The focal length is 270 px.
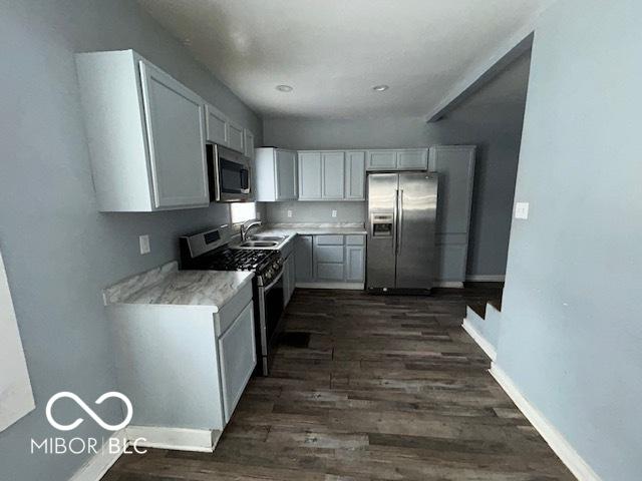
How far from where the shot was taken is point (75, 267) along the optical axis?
1.30 metres

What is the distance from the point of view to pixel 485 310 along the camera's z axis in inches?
111

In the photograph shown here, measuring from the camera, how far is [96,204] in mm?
1403

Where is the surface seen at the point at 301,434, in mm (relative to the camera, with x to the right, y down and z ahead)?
(-121, 1200, 1654)

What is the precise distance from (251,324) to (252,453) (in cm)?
75

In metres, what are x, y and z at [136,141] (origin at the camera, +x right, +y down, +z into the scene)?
(-0.90, -0.48, 1.31)

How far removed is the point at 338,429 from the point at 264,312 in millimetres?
940

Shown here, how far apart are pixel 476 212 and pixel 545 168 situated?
2.90 metres

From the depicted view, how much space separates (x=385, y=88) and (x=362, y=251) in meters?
2.12

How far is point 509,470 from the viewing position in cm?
143

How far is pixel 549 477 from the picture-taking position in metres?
1.38

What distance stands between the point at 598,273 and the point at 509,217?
350cm

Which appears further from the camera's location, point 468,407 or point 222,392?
point 468,407

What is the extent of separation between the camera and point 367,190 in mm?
3828

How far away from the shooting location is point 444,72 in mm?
2621

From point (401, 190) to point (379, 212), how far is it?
0.42 m

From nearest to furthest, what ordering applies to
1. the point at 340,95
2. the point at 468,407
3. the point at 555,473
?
the point at 555,473 < the point at 468,407 < the point at 340,95

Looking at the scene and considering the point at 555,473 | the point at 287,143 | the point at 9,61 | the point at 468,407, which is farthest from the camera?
the point at 287,143

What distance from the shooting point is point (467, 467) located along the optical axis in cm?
144

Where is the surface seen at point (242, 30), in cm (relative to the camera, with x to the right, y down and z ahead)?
(-56, -150, 191)

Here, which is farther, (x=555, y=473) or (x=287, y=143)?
(x=287, y=143)

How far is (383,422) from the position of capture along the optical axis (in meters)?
1.74

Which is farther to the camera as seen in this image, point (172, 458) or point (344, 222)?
point (344, 222)
